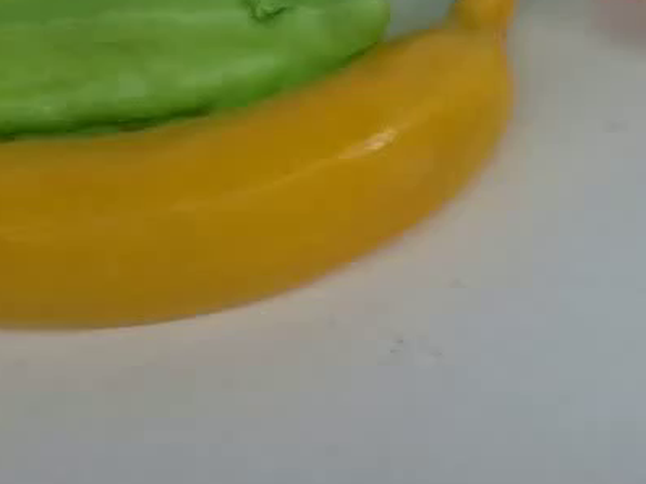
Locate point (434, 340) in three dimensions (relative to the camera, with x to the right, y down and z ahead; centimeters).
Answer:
(2.2, 1.9, 28.8)

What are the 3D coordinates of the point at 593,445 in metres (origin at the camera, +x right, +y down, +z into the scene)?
(0.048, 0.037, 0.262)

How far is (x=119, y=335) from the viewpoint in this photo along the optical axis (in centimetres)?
31.1

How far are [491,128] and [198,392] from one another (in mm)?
79

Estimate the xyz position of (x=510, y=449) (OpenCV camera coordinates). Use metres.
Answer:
(0.034, 0.038, 0.266)

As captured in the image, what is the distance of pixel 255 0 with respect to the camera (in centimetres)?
31.0

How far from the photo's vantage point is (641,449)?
25.8 cm

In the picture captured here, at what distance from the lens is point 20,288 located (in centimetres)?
30.2

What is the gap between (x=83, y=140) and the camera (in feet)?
1.002

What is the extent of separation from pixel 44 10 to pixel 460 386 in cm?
12.2

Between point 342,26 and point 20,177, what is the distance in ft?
0.234

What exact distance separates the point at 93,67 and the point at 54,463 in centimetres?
8.2

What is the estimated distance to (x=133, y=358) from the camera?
306mm

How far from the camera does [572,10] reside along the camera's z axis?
1.131ft

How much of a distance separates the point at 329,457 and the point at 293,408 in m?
0.014

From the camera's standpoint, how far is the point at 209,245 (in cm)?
28.9

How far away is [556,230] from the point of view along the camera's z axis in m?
0.298

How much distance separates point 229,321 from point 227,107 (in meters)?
0.045
